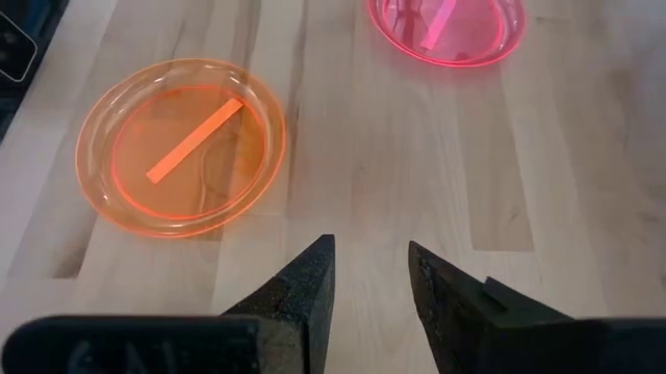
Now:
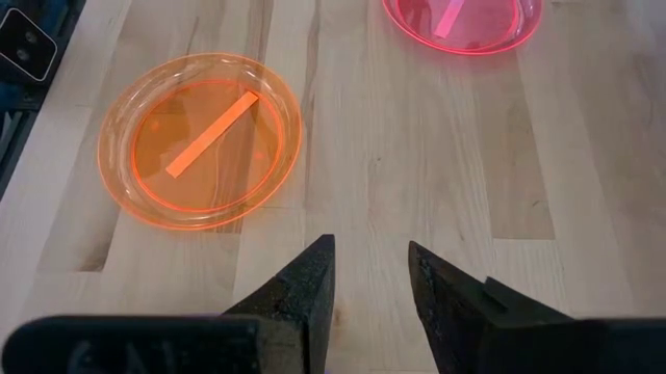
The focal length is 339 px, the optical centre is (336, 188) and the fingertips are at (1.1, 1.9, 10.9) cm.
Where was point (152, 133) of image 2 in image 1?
[133, 138]
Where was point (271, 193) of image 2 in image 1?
[252, 201]
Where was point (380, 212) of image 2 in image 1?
[362, 222]
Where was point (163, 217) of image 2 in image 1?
[141, 224]
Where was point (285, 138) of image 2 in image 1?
[269, 146]
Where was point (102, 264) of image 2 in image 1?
[77, 271]
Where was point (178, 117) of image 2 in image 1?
[160, 122]
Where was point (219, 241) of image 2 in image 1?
[198, 249]
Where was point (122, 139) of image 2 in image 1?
[101, 144]
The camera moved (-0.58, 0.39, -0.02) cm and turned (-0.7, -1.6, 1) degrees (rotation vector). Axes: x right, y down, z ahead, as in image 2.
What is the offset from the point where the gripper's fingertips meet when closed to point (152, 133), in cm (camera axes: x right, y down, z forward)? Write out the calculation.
In image 1: (133, 138)
Lens distortion: small
Corrected for the turn = (133, 138) rotated by (0.7, 1.6, -1) degrees = (144, 138)
Disparity in x = 144 - 152 = -8 px, too small to triangulate
Estimated depth: about 27.5 cm
Right of the camera = (x - centre x) * depth / focal length = (152 - 336) * 27.5 / 339 = -14.9 cm
Down from the camera = (y - centre y) * depth / focal length = (133 - 188) * 27.5 / 339 = -4.5 cm
From the fingertips = (right, down, depth) - fingertips = (-14.9, -4.5, 27.5) - (1.1, 1.9, 10.9) = (-16.0, -6.4, 16.6) cm
Between the fingers? no
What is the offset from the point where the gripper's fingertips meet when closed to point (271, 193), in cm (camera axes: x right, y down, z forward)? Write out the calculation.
In image 1: (252, 201)
Lens distortion: small
Corrected for the turn = (252, 201) rotated by (0.7, 1.6, -1) degrees = (262, 198)
Disparity in x = 262 - 271 = -9 px, too small to triangulate
Estimated depth: about 25.6 cm
Right of the camera = (x - centre x) * depth / focal length = (271 - 336) * 25.6 / 339 = -4.9 cm
Down from the camera = (y - centre y) * depth / focal length = (193 - 188) * 25.6 / 339 = 0.4 cm
From the fingertips = (right, down, depth) - fingertips = (-4.9, 0.4, 25.6) - (1.1, 1.9, 10.9) = (-6.0, -1.5, 14.7) cm
Between the fingers? no
